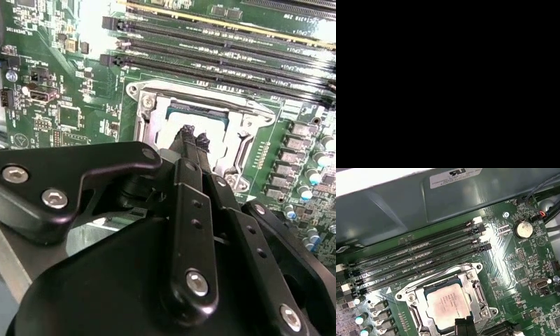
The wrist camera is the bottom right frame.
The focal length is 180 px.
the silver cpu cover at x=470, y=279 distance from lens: 0.199 meters.
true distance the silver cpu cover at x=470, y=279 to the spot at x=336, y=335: 0.154 meters.
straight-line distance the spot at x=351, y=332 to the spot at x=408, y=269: 0.090 meters.
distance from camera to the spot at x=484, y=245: 0.192 meters.
